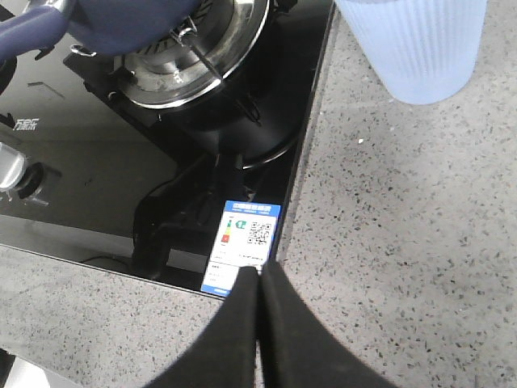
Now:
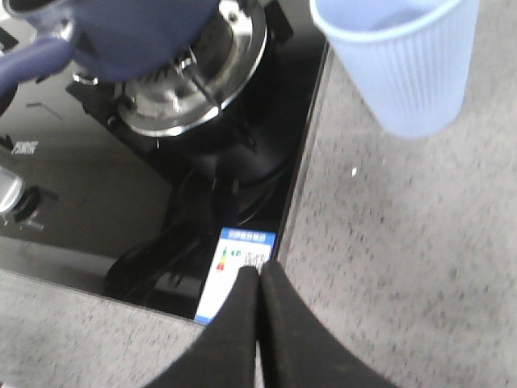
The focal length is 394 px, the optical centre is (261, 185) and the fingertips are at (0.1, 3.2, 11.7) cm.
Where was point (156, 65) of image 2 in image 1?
[155, 36]
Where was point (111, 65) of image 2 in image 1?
[107, 37]
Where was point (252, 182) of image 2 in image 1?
[256, 156]
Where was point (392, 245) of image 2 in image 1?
[400, 213]
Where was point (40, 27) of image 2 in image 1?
out of view
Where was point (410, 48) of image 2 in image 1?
[422, 7]
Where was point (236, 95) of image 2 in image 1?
[238, 65]
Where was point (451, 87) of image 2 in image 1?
[463, 48]
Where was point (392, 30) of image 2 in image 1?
out of view
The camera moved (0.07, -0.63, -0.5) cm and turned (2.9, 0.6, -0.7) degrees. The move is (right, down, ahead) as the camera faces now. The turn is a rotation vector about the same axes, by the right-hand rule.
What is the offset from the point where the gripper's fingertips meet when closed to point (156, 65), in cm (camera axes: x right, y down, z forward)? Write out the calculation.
Same point in image 1: (155, 36)
Lens distortion: small
Without the rotation = (155, 36) rotated by (-2.9, -0.6, 0.7) degrees = (154, 57)
Shift in y = 57 - 65 = -8 px, too small to triangulate
Estimated depth ≈ 31.4 cm
Right of the camera = (x - centre x) · depth / focal length = (156 - 261) · 31.4 / 394 = -8.4 cm
Down from the camera = (y - centre y) · depth / focal length = (65 - 185) · 31.4 / 394 = -9.6 cm
From the fingertips = (right, down, depth) - fingertips = (-8.4, -9.6, 31.4) - (0.1, 3.2, 11.7) = (-8.5, -12.8, 19.7) cm
If I closed now, would that point be between the fingertips? no
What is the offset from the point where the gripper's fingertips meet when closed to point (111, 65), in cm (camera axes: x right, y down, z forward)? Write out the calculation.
Same point in image 1: (107, 37)
Lens distortion: small
Without the rotation = (107, 37) rotated by (-2.9, -0.6, 0.7) degrees = (107, 57)
Shift in y = 57 - 65 = -8 px, too small to triangulate
Estimated depth ≈ 30.7 cm
Right of the camera = (x - centre x) · depth / focal length = (111 - 261) · 30.7 / 394 = -11.7 cm
Down from the camera = (y - centre y) · depth / focal length = (65 - 185) · 30.7 / 394 = -9.4 cm
From the fingertips = (right, down, depth) - fingertips = (-11.7, -9.4, 30.7) - (0.1, 3.2, 11.7) = (-11.8, -12.6, 19.0) cm
If I closed now, would that point be between the fingertips? no
